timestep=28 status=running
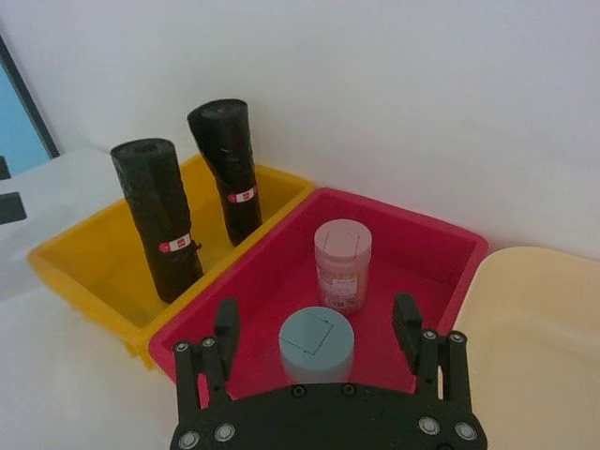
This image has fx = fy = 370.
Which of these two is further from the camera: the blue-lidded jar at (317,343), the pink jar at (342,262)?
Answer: pink jar
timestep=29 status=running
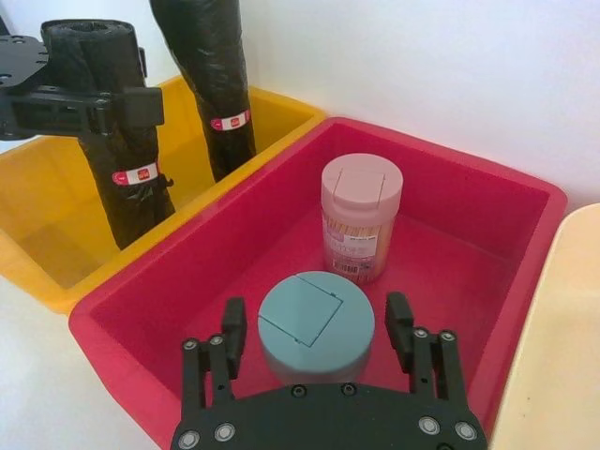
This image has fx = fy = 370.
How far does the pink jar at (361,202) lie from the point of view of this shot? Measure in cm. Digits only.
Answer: 21.1
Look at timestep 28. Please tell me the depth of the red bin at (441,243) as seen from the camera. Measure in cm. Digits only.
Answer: 34.8
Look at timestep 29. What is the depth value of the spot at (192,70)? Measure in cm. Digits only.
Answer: 26.0
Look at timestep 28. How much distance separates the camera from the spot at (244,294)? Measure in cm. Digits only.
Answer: 33.0
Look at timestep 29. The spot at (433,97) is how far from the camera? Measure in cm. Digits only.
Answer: 26.2
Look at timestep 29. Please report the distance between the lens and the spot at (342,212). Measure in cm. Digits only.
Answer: 21.9
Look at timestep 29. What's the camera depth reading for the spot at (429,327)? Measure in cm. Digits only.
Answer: 24.2
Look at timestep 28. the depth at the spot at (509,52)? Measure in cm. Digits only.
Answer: 25.3
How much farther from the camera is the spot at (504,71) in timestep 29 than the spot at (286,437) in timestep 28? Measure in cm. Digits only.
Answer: 12.7
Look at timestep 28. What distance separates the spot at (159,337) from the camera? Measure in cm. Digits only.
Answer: 26.2
